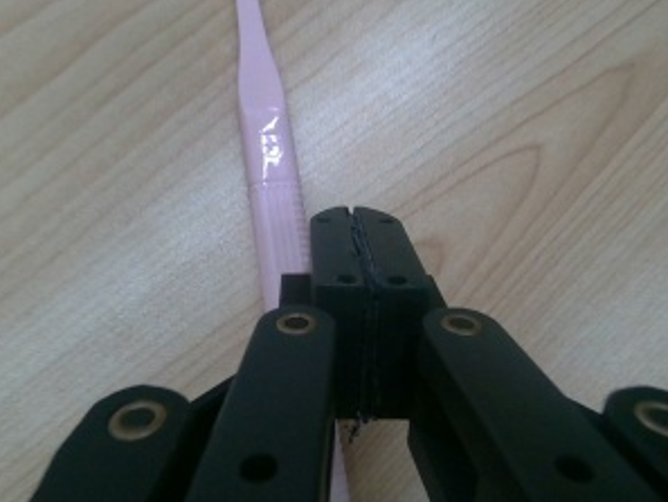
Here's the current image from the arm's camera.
Calculate the distance from the pink toothbrush at pixel column 266, row 156 to the point at column 12, row 208. (in cm) Answer in JSON.
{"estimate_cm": 6}
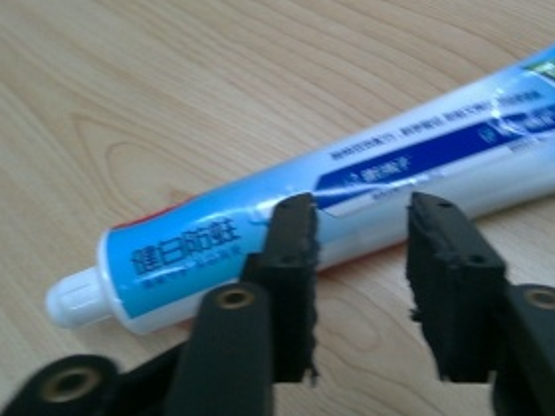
Calculate the distance from the toothpaste tube at pixel column 371, row 177 to the point at column 284, row 58. (in cm) Answer in JSON.
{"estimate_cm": 9}
